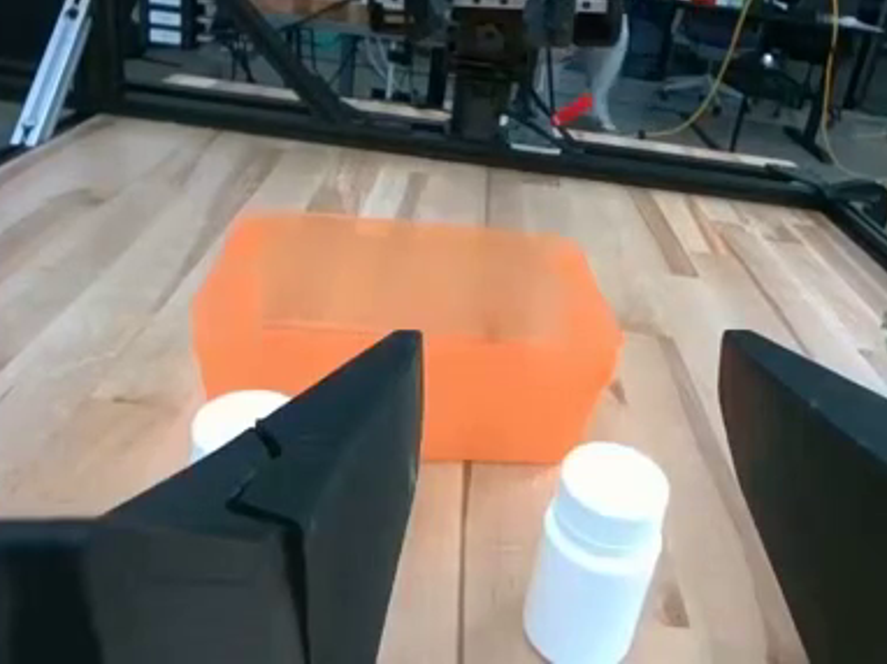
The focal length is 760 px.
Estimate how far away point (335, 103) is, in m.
0.737
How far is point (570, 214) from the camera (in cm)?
66.3
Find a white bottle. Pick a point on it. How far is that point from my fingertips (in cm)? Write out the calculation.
Where the fingertips would meet: pixel (590, 373), depth ~ 10.9 cm
White bottle: pixel (602, 521), depth ~ 23.0 cm
Ahead = object depth - fingertip depth = 23.0 - 10.9 = 12.1 cm
Right of the fingertips ~ 1.6 cm
Down from the fingertips ~ 6.6 cm
Distance = sqrt(ahead**2 + right**2 + down**2) = sqrt(12.1**2 + 1.6**2 + 6.6**2) = 13.9 cm
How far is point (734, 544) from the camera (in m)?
0.321
